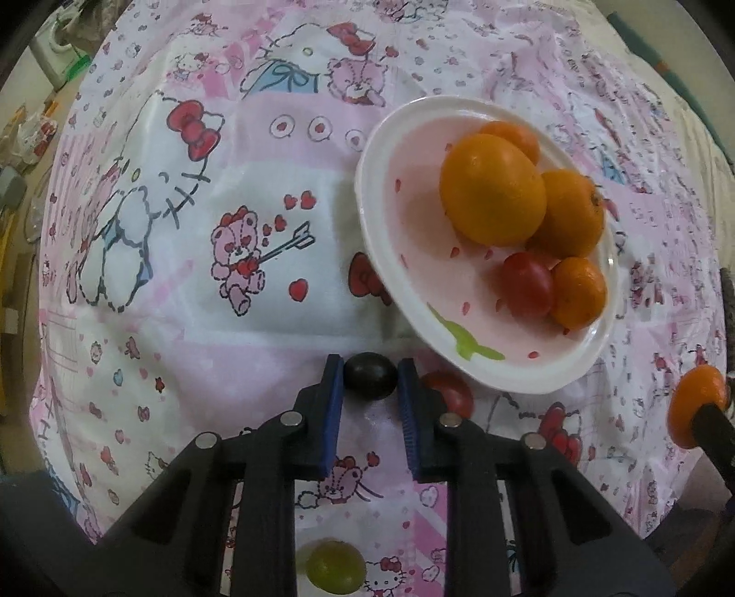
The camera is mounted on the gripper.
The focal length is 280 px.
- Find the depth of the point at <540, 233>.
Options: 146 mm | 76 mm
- 146 mm
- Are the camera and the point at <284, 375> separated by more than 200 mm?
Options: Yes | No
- No
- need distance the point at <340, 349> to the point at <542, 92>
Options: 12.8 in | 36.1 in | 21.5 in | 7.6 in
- 12.8 in
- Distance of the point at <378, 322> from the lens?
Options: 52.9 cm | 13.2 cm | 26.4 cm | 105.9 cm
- 13.2 cm
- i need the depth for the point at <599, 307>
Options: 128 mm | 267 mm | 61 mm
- 128 mm
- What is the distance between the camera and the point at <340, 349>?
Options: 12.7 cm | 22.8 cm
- 12.7 cm
